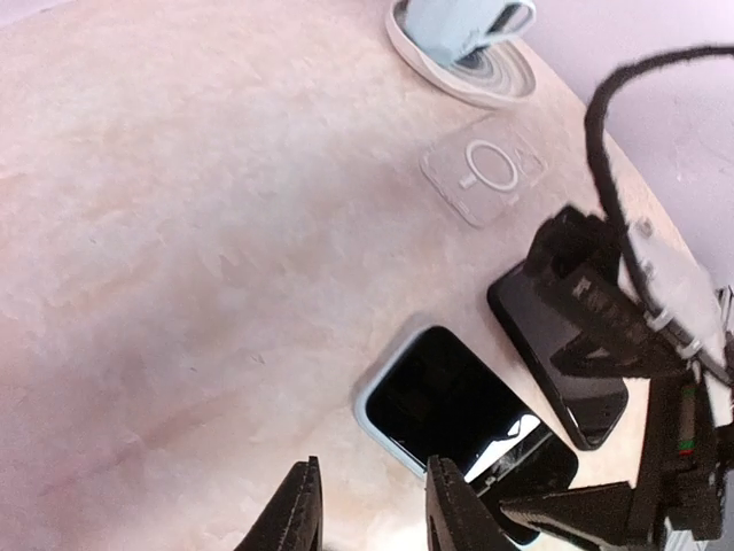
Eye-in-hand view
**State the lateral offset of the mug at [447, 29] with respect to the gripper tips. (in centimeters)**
About 7.2 cm right.

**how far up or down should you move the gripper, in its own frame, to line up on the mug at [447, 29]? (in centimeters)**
For the arm to point straight at the mug at [447, 29], its up/down shift in the gripper's frame is 14.9 cm up.

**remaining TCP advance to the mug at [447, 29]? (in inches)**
Approximately 12.5 in.

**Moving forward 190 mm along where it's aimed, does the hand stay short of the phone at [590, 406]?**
no

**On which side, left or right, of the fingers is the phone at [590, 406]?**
Right, as far as I can tell.

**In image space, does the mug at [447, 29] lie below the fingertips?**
No.

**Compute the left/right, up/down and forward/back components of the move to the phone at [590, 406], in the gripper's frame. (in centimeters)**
It's 16.5 cm right, 11.5 cm down and 12.9 cm forward in the gripper's frame.

